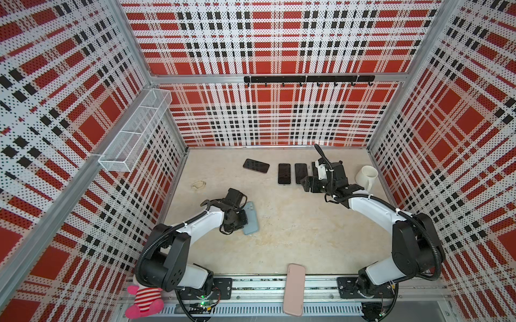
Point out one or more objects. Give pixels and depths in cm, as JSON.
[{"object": "white ceramic mug", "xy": [366, 177], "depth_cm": 99.1}, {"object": "pink phone case", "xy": [295, 278], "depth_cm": 75.9}, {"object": "white wire mesh basket", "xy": [130, 142], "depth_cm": 72.8}, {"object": "small beige tape ring", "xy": [199, 184], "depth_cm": 105.6}, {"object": "aluminium front rail", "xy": [252, 294], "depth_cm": 74.2}]
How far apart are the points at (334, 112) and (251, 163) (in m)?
0.547
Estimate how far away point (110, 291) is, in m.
0.692
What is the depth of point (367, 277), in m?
0.651
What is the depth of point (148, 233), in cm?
91.5
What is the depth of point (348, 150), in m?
1.239
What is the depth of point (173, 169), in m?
1.163
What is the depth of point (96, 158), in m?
0.612
